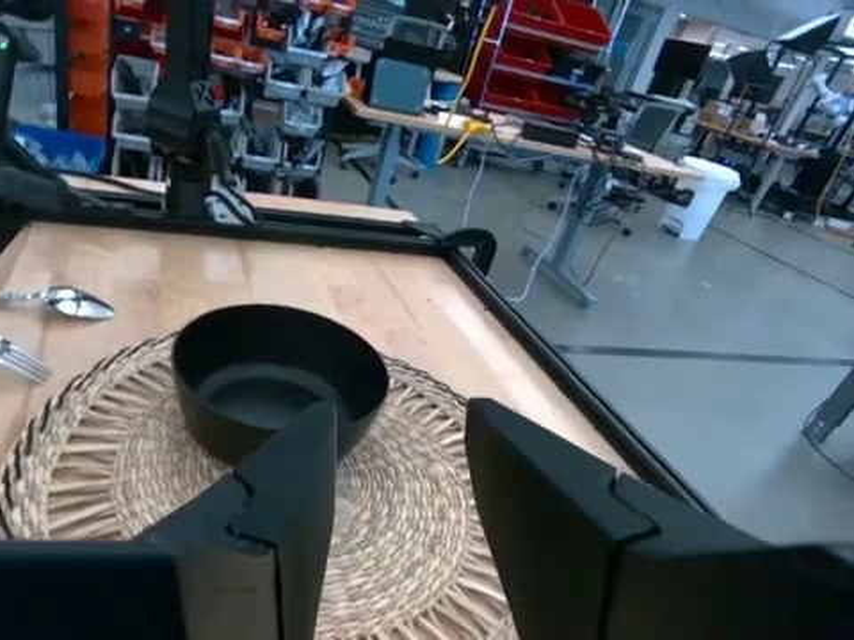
### For a robot that picked up the black bowl at (267,358), which way would it carry it to reach the placemat at (105,464), left or right in the frame?
left

### which way does the black bowl at (267,358) move in the image to get to the placemat at (105,464), up or down?
down

### Can you tell me whether moving the gripper 90 millimetres forward would bring its fingertips beyond the placemat at (105,464)? Answer yes or no.
No

### i'm wondering: would 150 millimetres forward take the fingertips past the black bowl at (267,358)? Answer yes or no.
No

